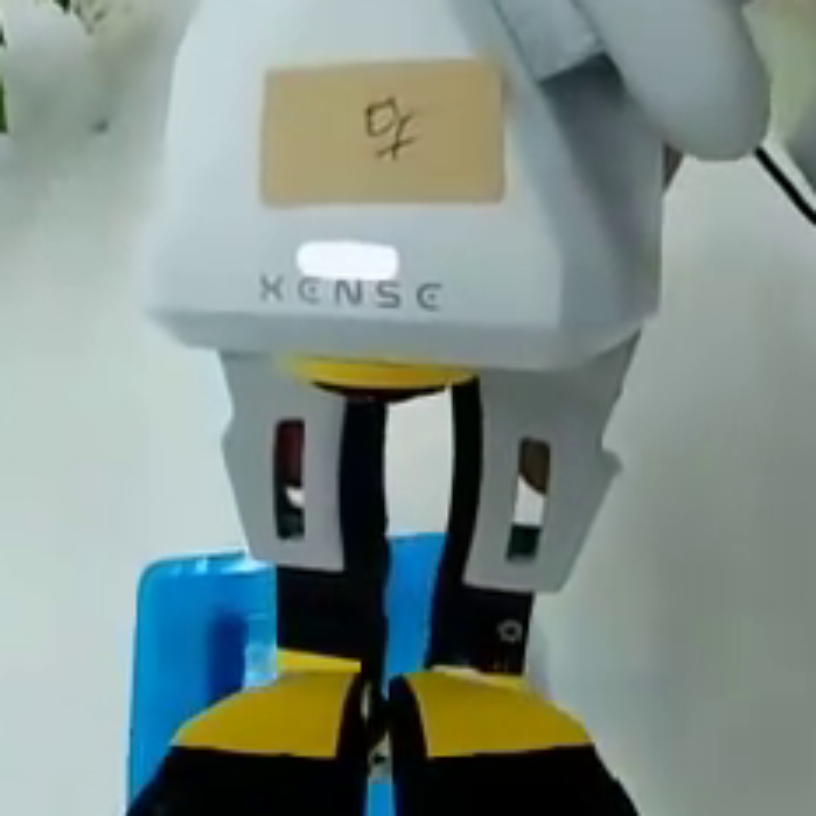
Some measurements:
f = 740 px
Input: Give me a length estimate for the tan sticker seen at (404, 134). Measure in m.
Output: 0.024 m
Input: Give me the direct distance from the blue container seen at (201, 607) to the tan sticker seen at (404, 134). Measure in m.
Output: 0.256 m
